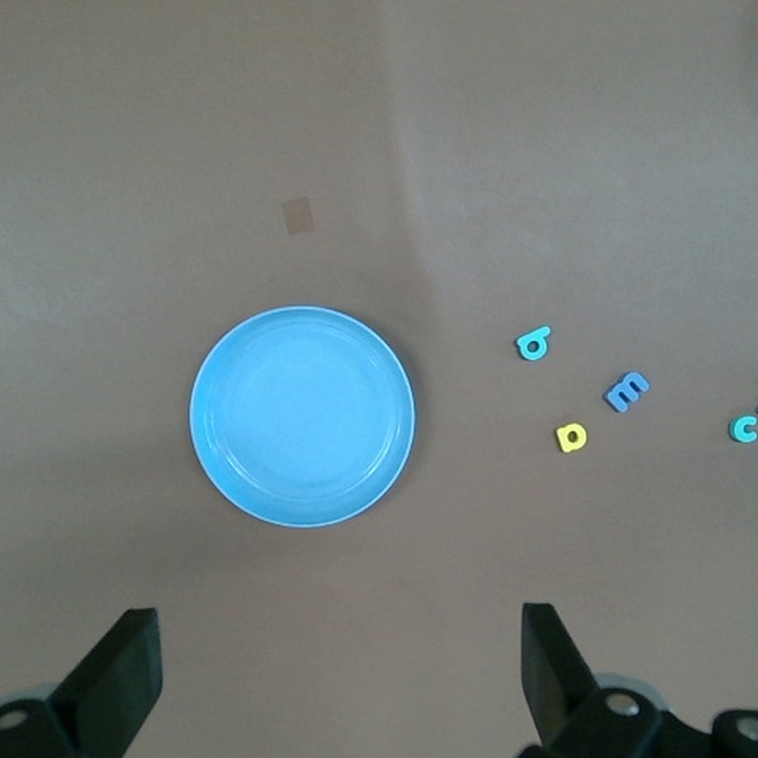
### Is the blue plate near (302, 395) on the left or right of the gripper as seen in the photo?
Left.

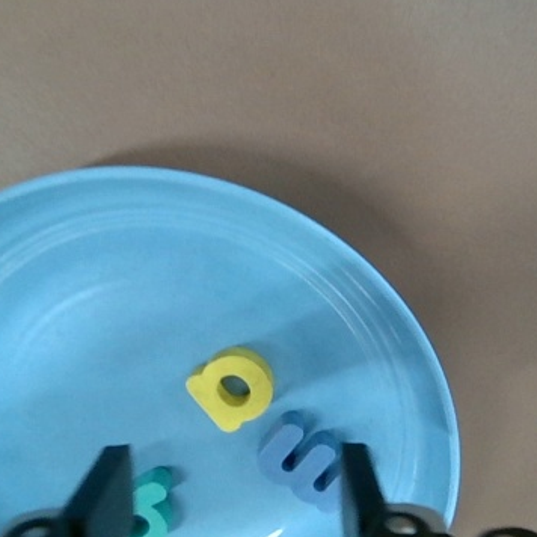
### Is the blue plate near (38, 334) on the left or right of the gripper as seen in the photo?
Left.

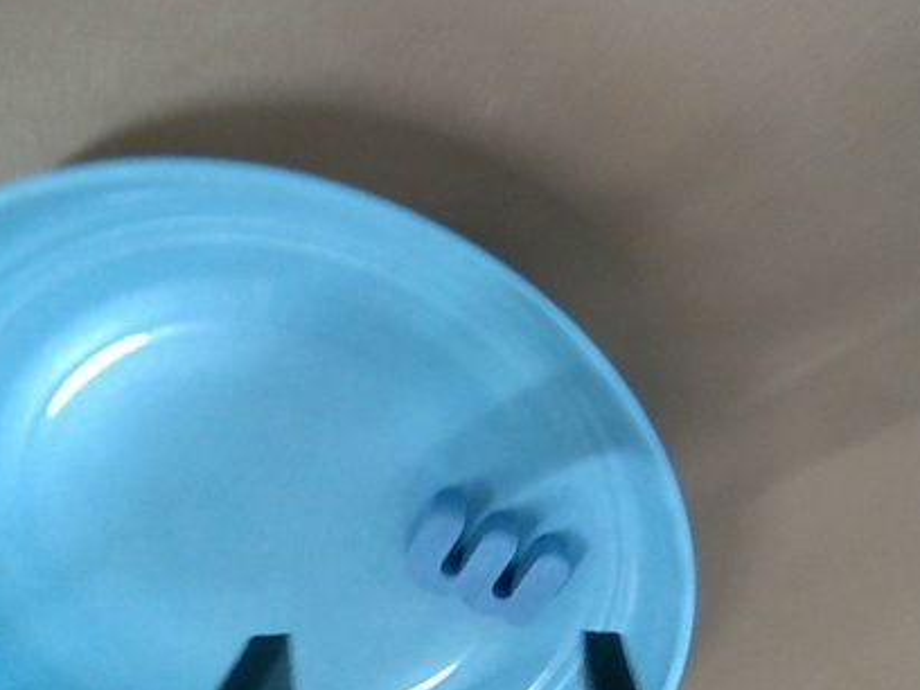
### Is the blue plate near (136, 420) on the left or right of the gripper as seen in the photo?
Left.

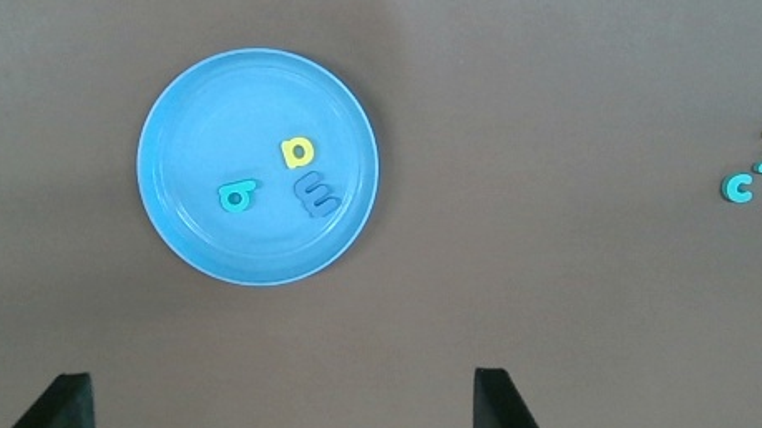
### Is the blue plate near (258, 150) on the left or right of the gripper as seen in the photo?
Left.

